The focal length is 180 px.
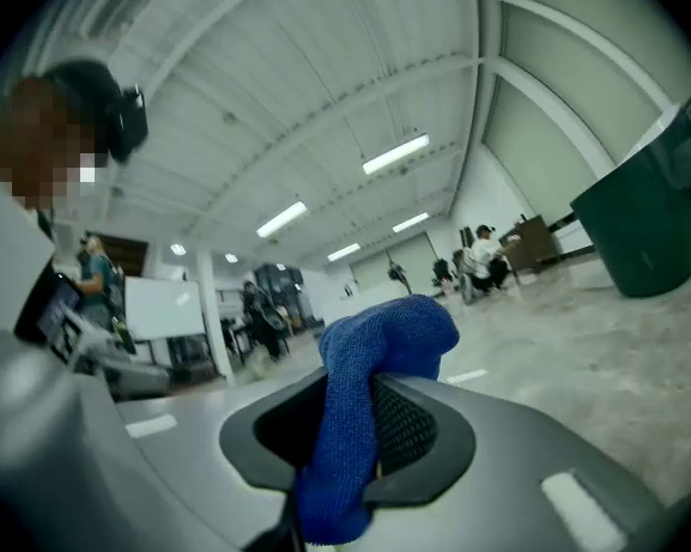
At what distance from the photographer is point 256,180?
100.33 inches

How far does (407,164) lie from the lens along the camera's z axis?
10.431 ft

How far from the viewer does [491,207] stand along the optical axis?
3.086m

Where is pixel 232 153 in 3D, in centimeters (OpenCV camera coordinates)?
(-152.0, -164.1, 195.9)

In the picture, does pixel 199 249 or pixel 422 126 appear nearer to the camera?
pixel 422 126

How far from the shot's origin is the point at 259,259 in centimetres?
458.2

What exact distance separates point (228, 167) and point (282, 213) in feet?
3.832

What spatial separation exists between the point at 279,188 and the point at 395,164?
2225mm

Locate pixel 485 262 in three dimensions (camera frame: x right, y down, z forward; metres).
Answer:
(1.875, -0.185, 2.052)

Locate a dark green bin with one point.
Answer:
(652, 226)

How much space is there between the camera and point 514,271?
2.359m

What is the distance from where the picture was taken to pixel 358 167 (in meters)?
2.973

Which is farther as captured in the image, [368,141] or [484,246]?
[368,141]

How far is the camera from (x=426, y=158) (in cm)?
302.8

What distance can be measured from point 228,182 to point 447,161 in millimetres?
4322

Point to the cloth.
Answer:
(357, 424)

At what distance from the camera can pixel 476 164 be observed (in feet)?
9.482

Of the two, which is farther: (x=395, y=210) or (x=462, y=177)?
(x=395, y=210)

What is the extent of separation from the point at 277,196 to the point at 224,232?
154.2 cm
